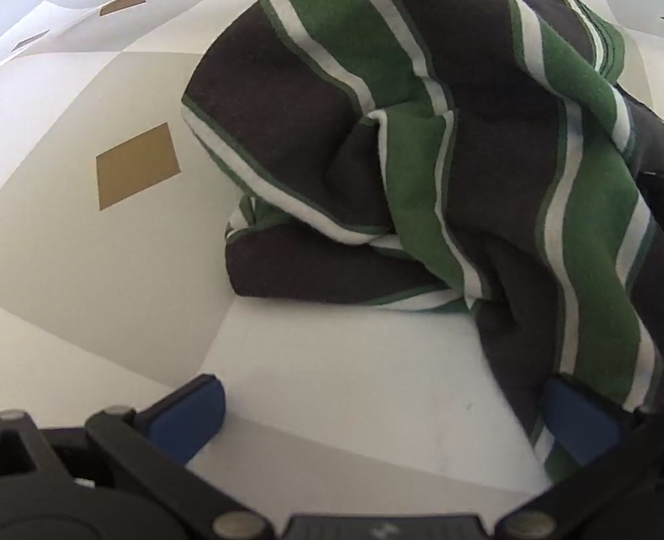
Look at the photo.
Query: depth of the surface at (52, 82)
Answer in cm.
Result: 28.9 cm
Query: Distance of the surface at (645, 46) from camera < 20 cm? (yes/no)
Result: no
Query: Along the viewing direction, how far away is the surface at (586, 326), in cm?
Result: 12.5 cm
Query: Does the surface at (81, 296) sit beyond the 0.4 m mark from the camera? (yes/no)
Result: no
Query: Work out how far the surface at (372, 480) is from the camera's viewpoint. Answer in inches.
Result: 5.5 in
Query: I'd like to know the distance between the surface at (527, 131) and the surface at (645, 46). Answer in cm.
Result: 25.0 cm
